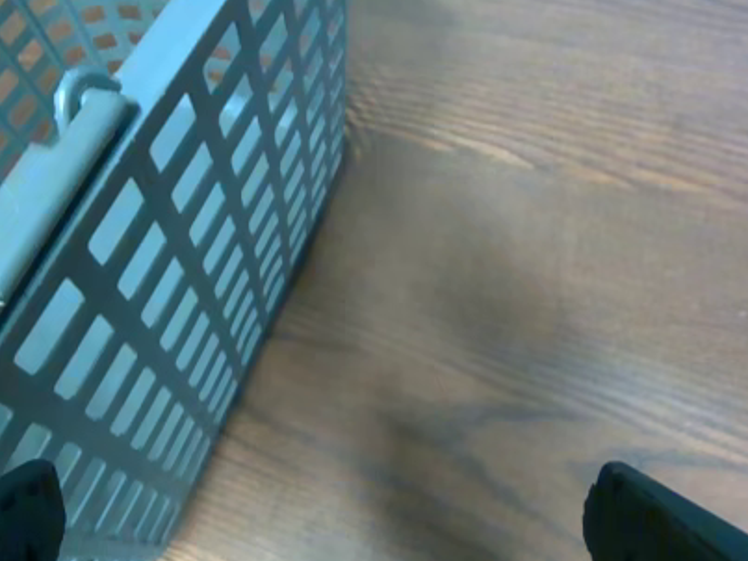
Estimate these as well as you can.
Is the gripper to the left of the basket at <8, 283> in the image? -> No
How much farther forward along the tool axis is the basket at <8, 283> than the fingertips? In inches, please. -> 1.4
